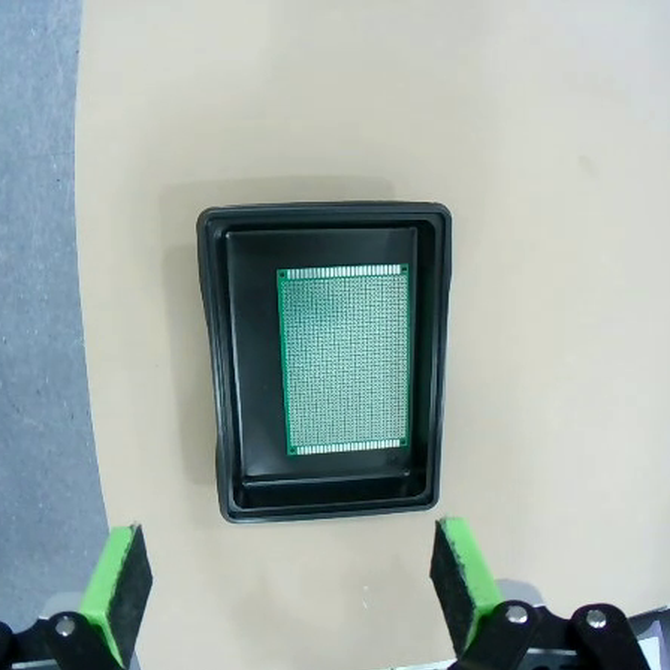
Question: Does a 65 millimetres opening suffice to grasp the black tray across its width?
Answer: nope

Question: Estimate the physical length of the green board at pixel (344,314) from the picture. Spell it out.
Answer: one hundred nineteen millimetres

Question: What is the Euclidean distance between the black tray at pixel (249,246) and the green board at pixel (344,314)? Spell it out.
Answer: seventy millimetres

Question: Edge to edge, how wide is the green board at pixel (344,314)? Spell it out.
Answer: seventy-nine millimetres

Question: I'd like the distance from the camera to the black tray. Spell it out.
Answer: three hundred six millimetres

